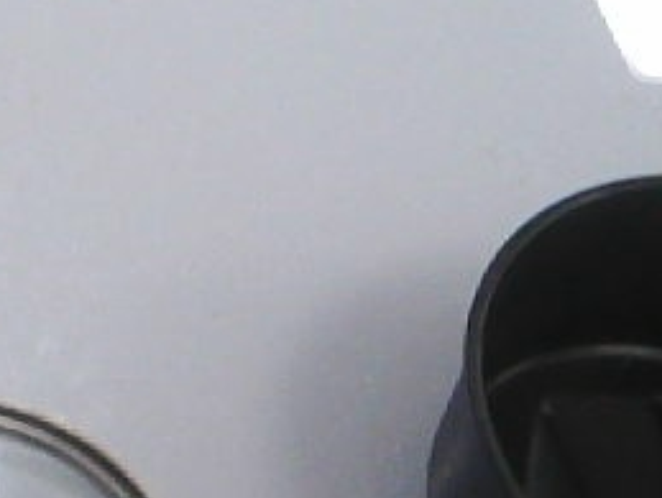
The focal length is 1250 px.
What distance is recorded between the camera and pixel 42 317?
0.433 meters

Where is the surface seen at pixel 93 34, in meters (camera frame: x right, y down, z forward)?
(-0.103, -0.093, 0.532)

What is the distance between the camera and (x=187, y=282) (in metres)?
0.453

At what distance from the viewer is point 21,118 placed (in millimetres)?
494

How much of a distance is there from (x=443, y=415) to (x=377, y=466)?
32 mm

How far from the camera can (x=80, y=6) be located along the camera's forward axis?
54.3 cm

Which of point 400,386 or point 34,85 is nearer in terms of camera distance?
point 400,386

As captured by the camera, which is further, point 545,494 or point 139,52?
point 139,52

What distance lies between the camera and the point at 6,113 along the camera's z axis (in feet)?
1.623

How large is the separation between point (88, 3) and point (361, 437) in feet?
0.794

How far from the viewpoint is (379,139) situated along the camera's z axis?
51.7 cm

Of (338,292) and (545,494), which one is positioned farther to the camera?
(338,292)

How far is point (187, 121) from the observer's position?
50.7 cm

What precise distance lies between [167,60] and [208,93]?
0.027 meters

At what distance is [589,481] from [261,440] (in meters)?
0.319

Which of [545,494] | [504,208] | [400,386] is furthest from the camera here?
[504,208]

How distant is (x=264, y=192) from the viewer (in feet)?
1.600

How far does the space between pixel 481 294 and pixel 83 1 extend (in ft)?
0.891

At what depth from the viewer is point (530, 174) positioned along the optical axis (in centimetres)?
51.7

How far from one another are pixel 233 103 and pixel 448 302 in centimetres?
12.7

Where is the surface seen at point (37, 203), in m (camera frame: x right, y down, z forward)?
(-0.111, -0.017, 0.467)

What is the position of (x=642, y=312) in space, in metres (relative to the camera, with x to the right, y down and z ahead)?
(0.104, 0.021, 0.441)

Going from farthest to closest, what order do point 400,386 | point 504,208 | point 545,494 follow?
point 504,208, point 400,386, point 545,494
